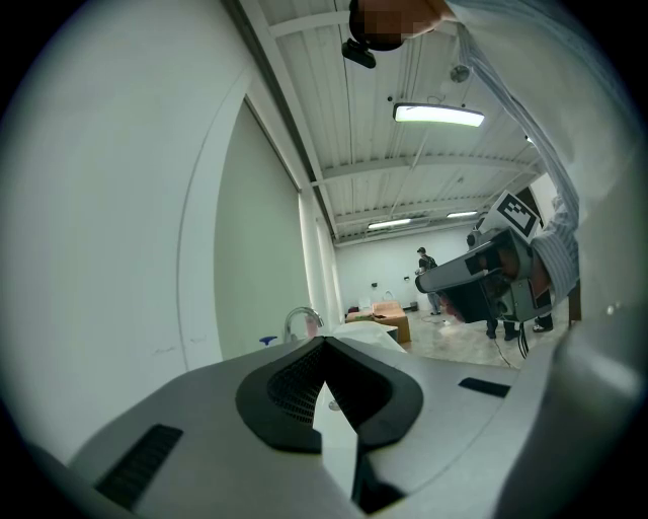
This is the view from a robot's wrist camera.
distant one of point (213,173), point (411,267): point (411,267)
range to point (191,308) (centimeters): 24.0
point (347,191) range from camera (centimeters): 281.7
point (407,243) camera range (centimeters): 443.0
